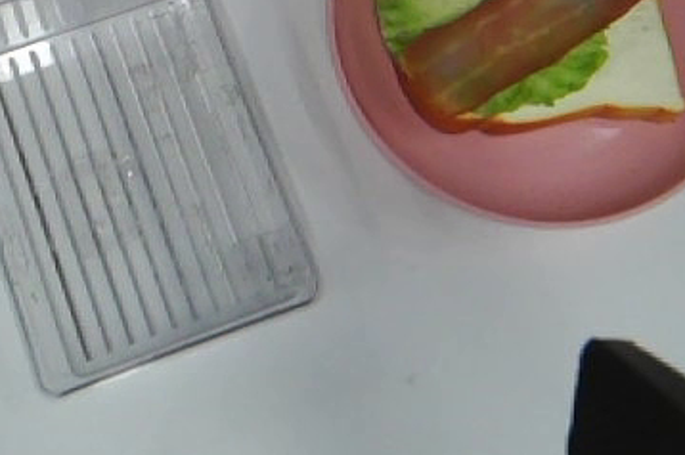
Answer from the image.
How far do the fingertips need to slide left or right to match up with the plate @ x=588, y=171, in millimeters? right: 170 millimeters
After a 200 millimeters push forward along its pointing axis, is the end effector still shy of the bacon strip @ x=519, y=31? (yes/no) yes
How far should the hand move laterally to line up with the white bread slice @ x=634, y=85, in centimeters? right: 18.9 centimeters
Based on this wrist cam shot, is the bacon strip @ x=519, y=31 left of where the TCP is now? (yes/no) no
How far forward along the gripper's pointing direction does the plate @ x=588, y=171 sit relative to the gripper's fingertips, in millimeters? approx. 335 millimeters
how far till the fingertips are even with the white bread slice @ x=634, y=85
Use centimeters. approx. 34.0 centimeters
